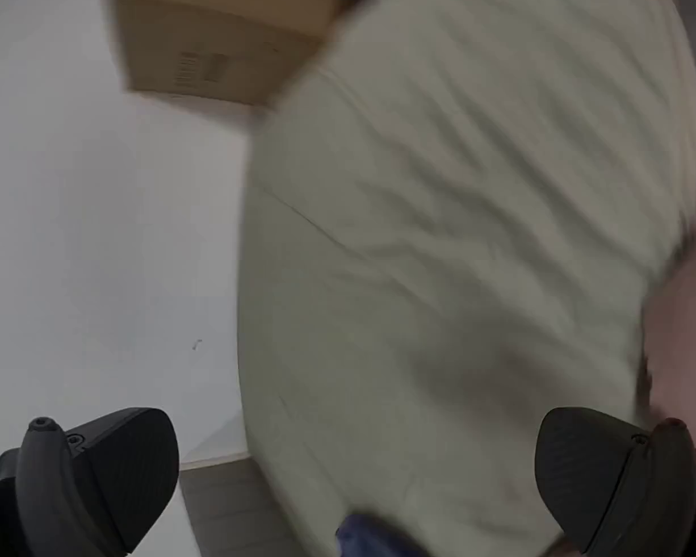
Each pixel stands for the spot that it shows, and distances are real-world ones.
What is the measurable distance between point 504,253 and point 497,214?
0.114 feet

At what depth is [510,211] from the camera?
0.249 metres

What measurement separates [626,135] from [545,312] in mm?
156

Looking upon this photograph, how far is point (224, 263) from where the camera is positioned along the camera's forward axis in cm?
116.2

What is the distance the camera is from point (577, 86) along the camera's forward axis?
0.173 metres

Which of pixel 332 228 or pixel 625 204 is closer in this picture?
pixel 625 204

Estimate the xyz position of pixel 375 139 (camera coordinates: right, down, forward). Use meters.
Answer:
(0.033, -0.170, 0.369)

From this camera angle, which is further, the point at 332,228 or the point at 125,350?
the point at 125,350

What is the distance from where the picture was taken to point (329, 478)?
677 millimetres

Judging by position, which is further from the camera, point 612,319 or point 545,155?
point 545,155

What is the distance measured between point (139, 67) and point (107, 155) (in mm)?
410

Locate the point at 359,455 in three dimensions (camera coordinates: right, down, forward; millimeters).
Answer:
(19, 327, 539)

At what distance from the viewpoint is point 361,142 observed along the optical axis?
0.393 m

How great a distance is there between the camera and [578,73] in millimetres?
168

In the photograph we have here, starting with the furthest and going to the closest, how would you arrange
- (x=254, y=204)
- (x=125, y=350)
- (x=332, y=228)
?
(x=125, y=350), (x=254, y=204), (x=332, y=228)

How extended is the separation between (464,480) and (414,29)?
1.760 ft

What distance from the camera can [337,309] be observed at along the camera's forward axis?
0.509 m

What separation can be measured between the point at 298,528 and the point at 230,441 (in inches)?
20.19

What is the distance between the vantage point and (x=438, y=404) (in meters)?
0.356

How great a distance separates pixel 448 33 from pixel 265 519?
1.429 meters

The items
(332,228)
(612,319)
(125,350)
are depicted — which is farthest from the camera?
(125,350)

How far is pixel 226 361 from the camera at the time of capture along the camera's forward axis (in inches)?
48.22

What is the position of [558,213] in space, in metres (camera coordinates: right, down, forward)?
(0.165, -0.049, 0.214)
